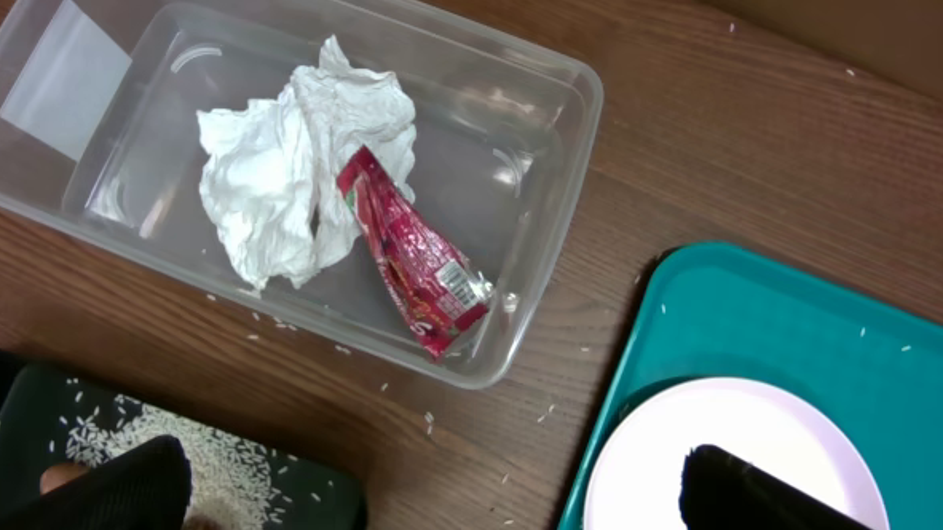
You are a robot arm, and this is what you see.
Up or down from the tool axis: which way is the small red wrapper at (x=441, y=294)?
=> down
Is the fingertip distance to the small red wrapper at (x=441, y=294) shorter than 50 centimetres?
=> yes
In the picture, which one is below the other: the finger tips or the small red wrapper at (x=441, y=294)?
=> the finger tips
